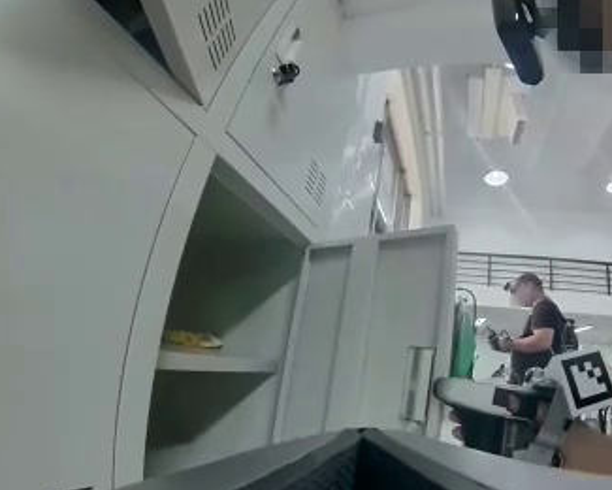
1. Find the shelf. Give the pixel, then the depth in m.
215,362, 0.350 m
2. Under 1 m from the camera, the spot at 225,334? True or false?
true
